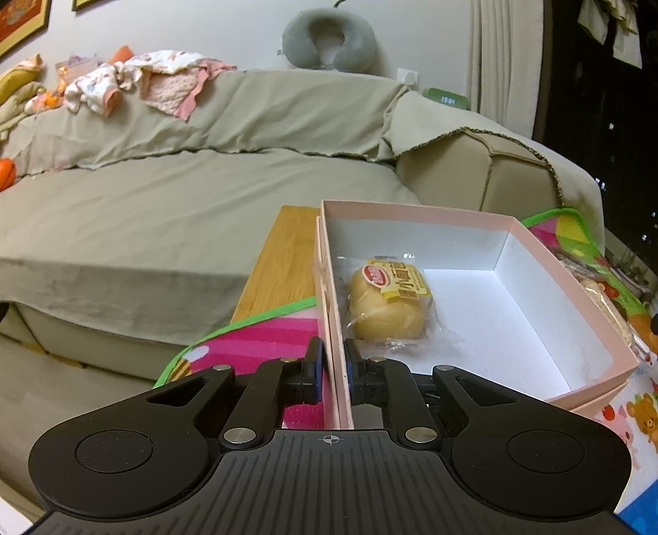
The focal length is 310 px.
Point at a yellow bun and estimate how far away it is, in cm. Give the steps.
Position in the image: (378, 318)
Opposite edges: (349, 305), (421, 305)
Apparent size = 421 - 349 = 72 px
Real size ≈ 4.7 cm
Depth = focal length × real size / apparent size = 310 × 4.7 / 72 = 20.2 cm
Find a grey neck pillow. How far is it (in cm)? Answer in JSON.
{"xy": [355, 56], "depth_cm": 84.0}
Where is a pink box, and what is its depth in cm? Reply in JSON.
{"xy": [519, 322], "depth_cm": 22.6}
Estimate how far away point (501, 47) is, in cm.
58.9
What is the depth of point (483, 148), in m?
0.38
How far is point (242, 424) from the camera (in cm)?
6.2
